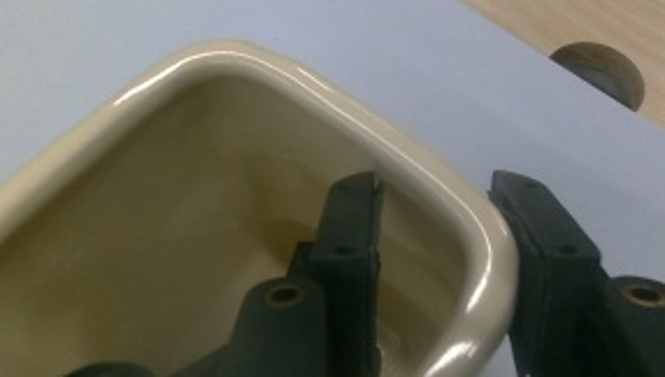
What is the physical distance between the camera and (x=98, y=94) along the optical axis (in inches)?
9.36

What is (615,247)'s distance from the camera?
18.2 cm

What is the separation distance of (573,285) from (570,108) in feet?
0.530

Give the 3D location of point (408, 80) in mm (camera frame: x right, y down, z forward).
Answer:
(34, -48, 223)

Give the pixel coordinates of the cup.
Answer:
(47, 185)

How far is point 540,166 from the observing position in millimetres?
199

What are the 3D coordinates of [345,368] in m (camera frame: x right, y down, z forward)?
(0.002, 0.026, 0.074)

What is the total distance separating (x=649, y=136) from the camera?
19.9 centimetres

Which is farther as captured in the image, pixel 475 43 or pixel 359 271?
pixel 475 43

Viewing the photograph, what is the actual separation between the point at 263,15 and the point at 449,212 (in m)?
0.189

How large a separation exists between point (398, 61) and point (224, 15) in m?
0.089

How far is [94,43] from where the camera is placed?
0.250 m

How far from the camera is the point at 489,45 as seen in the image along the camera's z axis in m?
0.226

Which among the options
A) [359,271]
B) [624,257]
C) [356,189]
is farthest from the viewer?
[624,257]

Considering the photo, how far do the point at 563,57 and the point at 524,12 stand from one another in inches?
1.34

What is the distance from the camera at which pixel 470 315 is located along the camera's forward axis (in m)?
0.077

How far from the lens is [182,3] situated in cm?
25.5

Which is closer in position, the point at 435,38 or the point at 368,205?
the point at 368,205
